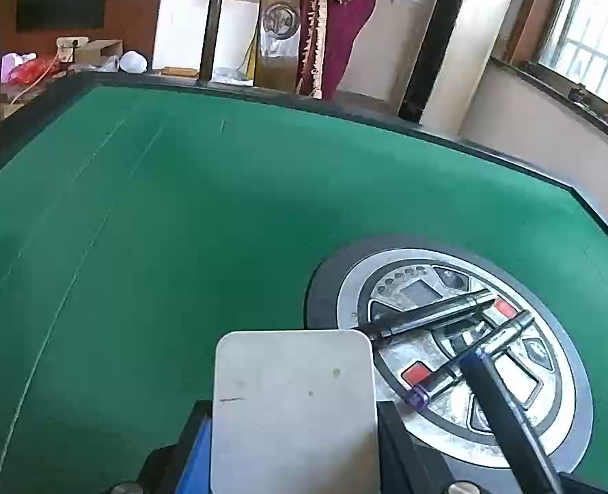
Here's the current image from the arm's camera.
From where this photo was taken, how far away is the point at x=94, y=272 (cm)? Roughly is fine.
=> 24
closer one? the point at x=367, y=305 / the point at x=350, y=11
=> point at x=367, y=305
Estimate depth: the point at x=226, y=321. Report lengths in cm. Roughly is fine.
=> 23
From the camera, how far is the point at x=91, y=39 (cm)? Roughly is fine.
=> 178
distance from camera to the point at x=22, y=373 (cm)? Roughly is fine.
=> 17
Is the point at x=245, y=161 less than 21 centimeters away from where the picture was taken?
=> nope
